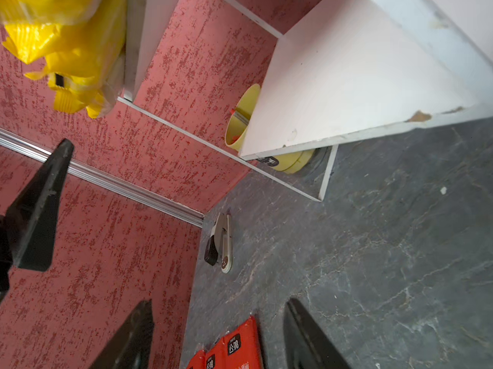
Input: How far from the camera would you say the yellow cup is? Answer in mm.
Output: 454 millimetres
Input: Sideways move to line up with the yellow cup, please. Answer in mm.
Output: 131 millimetres to the right
